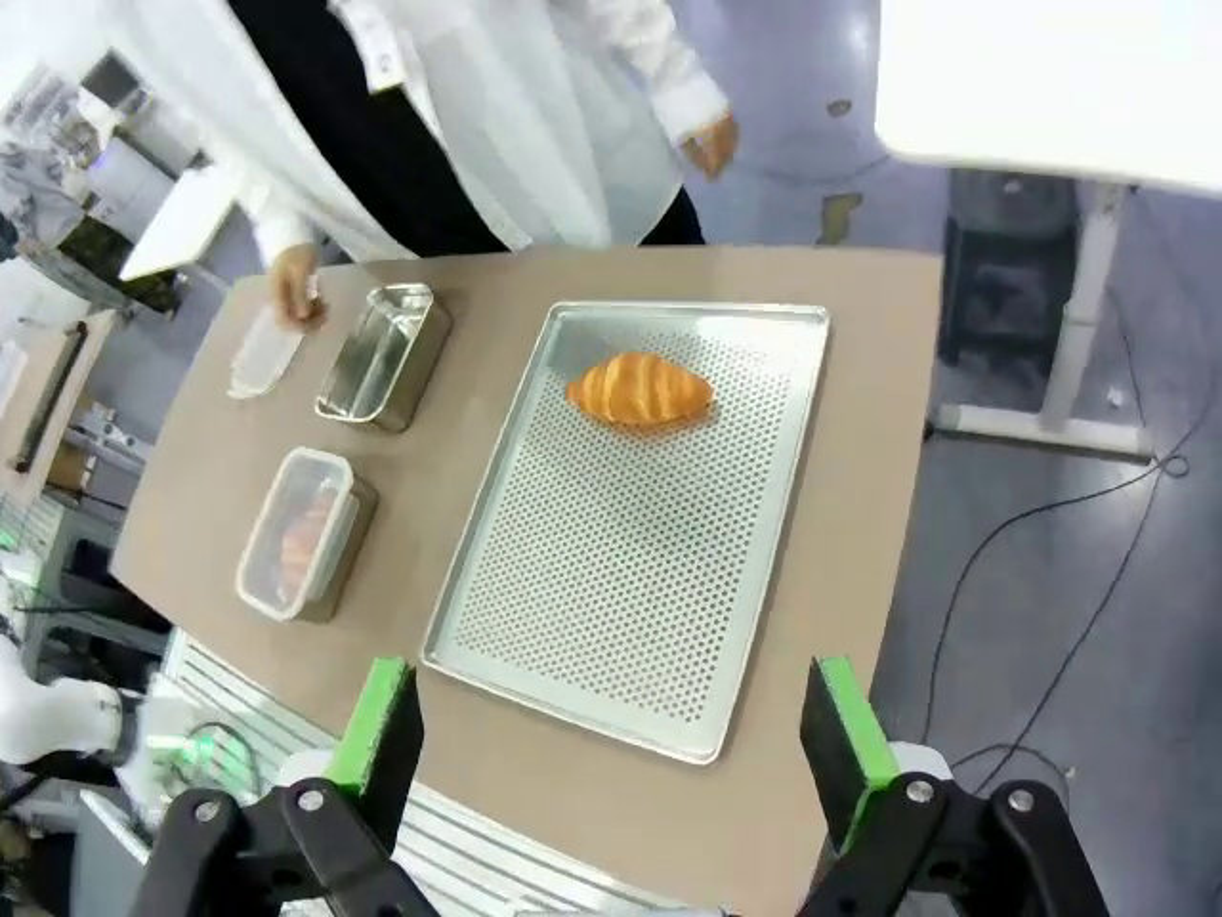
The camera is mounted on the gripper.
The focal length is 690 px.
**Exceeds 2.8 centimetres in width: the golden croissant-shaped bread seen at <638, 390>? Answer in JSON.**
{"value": true}

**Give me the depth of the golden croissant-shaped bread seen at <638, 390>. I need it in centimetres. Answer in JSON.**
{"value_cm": 61.4}

